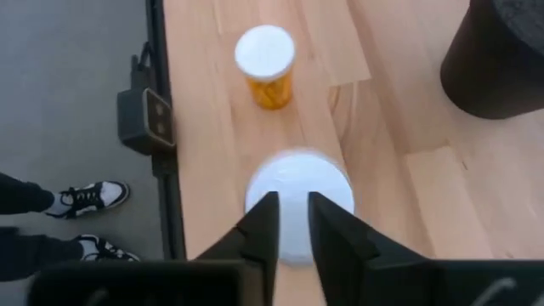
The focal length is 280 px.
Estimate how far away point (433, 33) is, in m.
0.268
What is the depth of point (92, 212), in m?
1.118
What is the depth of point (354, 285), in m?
0.062
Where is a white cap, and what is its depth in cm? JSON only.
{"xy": [265, 46], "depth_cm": 20.6}
